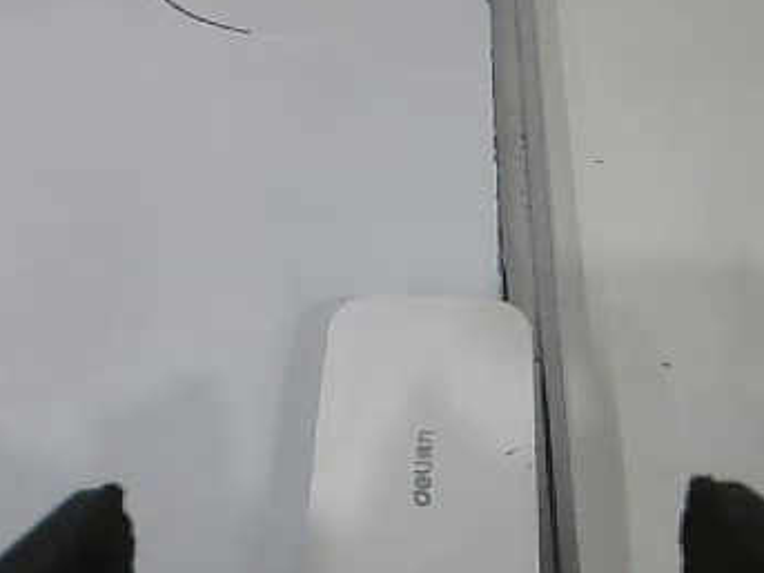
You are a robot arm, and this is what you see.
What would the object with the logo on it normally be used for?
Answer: It looks like an eraser, which is used for wiping marker off a board.
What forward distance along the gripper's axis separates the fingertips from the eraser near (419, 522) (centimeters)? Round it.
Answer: 13cm.
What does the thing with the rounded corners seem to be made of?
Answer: Its visible surface seems to be smooth plastic.
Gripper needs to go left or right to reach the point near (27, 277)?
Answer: Left.
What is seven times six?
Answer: Seven times six is forty-two.
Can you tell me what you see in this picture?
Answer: A white rounded block with a deli logo, probably a board eraser, rests on a whiteboard-like surface beside its grey edge, with a dark curved line at the top left and my dark gripper fingers in the bottom corners.
